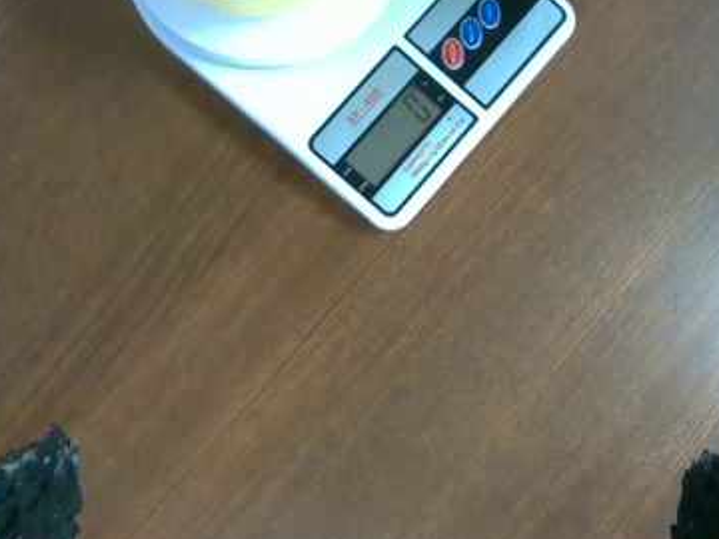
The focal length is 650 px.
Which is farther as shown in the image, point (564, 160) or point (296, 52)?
point (564, 160)

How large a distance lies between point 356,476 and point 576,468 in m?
0.107

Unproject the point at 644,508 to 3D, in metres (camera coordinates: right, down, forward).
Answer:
(0.139, 0.116, 0.311)

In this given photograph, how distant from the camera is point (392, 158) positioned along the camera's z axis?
0.317m

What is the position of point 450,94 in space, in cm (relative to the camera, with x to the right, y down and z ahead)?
(4.5, -8.7, 31.9)

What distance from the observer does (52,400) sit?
1.073ft

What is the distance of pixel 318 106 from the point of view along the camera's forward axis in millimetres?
315

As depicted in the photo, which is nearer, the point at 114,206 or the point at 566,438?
the point at 566,438

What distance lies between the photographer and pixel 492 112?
320 millimetres

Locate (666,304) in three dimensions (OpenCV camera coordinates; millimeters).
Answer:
(156, 18, 321)

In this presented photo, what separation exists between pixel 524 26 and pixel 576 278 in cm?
13.0

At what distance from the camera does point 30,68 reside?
348 mm

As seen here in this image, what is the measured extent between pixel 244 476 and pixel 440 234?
0.502ft

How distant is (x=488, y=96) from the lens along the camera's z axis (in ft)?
1.050

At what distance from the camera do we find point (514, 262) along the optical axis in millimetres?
326

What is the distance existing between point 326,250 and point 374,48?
0.103m

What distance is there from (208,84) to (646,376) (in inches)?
10.61

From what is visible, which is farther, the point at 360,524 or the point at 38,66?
the point at 38,66

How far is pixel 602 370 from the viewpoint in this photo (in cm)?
31.9

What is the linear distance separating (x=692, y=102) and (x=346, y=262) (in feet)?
0.660

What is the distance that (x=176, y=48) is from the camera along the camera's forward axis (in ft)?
1.051
